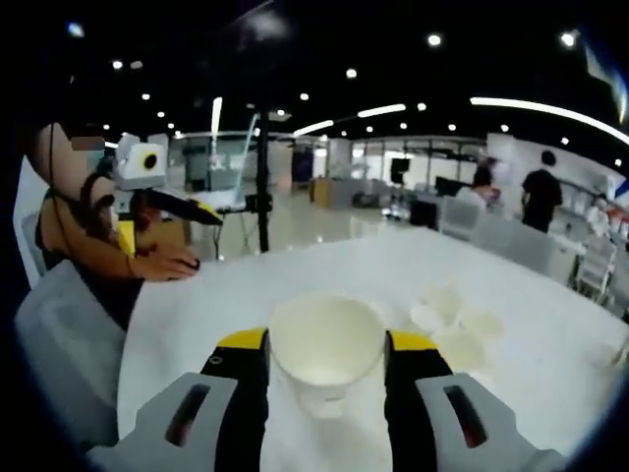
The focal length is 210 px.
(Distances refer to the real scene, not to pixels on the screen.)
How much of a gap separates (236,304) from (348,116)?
554.1 cm

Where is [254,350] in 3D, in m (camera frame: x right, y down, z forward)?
(-0.033, 0.051, 0.083)

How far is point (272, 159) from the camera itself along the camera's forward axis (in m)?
6.00

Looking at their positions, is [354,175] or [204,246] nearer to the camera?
[204,246]

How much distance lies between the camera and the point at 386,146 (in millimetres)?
5632

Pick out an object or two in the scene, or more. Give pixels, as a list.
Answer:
- paper cups (325, 340)

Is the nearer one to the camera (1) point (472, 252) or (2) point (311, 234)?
(1) point (472, 252)

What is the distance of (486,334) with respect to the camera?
0.931 feet

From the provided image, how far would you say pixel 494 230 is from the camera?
0.74 meters

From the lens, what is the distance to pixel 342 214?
505.0 centimetres

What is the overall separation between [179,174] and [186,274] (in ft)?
21.61

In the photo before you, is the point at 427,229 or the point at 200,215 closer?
the point at 200,215

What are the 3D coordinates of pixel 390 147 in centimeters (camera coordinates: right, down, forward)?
(196.0, -278.1, 561.3)

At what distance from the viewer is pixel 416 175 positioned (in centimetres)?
561.2

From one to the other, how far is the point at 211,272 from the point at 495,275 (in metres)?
0.86

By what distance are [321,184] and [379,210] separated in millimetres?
1763

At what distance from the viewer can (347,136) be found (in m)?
5.74

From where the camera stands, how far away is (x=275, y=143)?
5.86 meters
